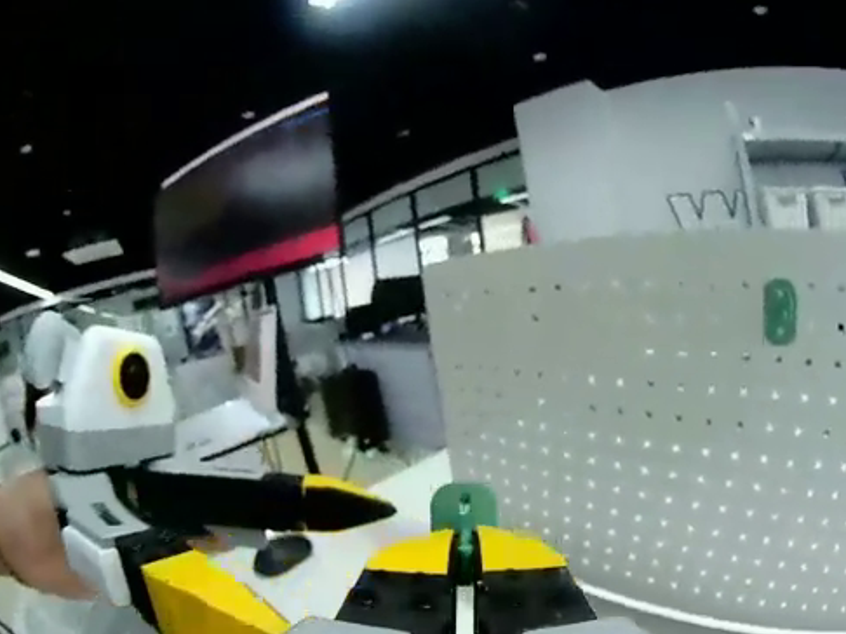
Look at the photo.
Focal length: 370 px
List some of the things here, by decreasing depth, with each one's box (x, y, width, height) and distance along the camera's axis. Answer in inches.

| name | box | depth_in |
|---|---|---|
| black chair | [320, 366, 70, 83] | 100.8 |
| large black screen | [155, 96, 184, 209] | 23.8 |
| black computer mouse | [252, 535, 61, 42] | 16.6 |

